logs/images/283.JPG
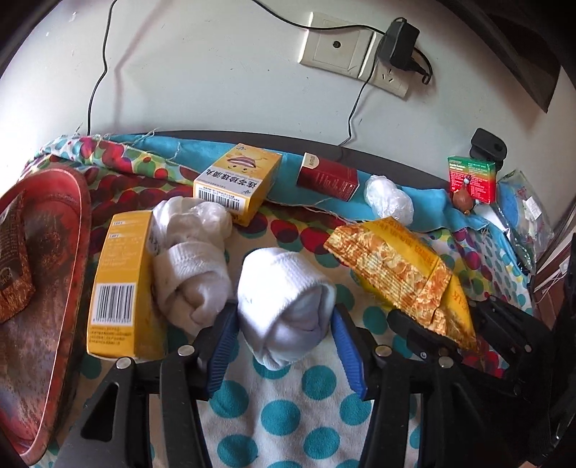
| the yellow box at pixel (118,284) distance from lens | 3.4 in |
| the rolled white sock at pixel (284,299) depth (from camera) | 3.7 in |
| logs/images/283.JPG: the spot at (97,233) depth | 5.9 in |
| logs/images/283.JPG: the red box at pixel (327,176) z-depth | 8.4 in |
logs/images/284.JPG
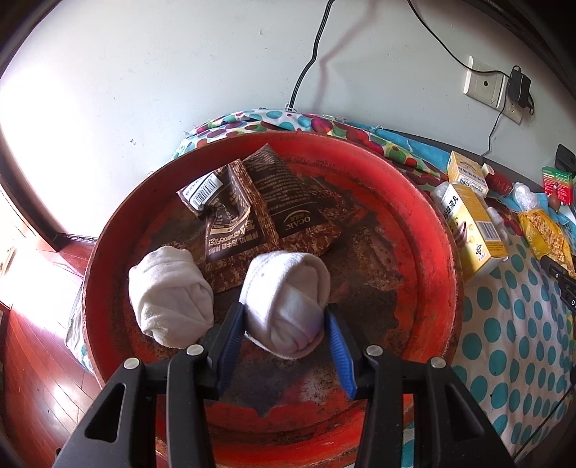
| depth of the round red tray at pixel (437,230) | 6.0 in |
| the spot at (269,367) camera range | 5.3 in |
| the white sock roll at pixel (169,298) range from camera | 4.8 in |
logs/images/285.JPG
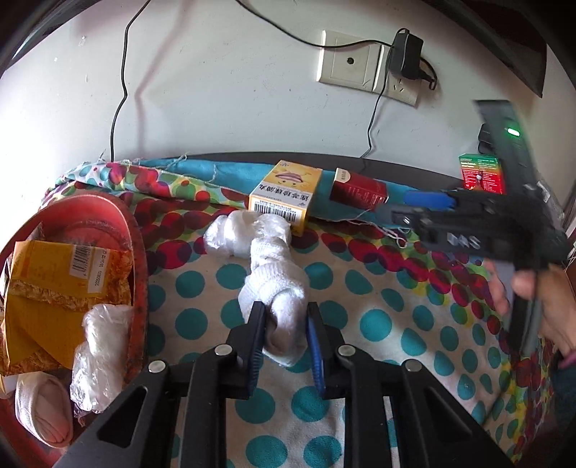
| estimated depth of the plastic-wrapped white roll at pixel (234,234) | 6.3 in |
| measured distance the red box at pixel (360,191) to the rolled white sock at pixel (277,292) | 6.4 in |
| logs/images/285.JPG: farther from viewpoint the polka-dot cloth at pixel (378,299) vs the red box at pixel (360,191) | The red box |
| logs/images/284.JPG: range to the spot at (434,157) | 10.4 in |
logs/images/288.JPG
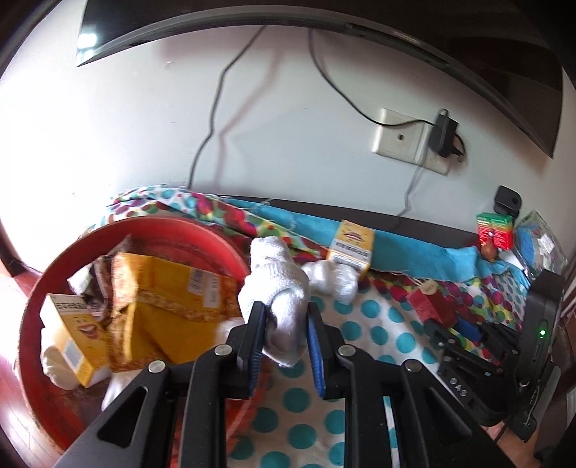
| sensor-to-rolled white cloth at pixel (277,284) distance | 4.4 in |
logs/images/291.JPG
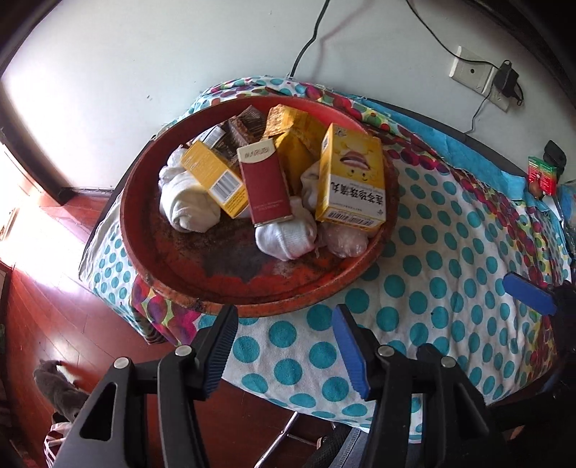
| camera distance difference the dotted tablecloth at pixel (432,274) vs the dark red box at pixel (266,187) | 2.0 in |
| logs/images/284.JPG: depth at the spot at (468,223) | 5.6 in |
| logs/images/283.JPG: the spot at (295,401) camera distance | 4.4 in |
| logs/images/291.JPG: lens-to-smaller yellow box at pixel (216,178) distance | 7.3 in |
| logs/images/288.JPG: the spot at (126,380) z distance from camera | 4.4 in |
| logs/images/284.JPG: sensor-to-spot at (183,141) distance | 13.1 in |
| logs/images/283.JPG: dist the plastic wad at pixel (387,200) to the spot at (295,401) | 7.6 in |
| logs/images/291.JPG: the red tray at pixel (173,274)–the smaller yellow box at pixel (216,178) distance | 4.2 in |
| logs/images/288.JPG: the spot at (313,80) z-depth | 10.5 in |
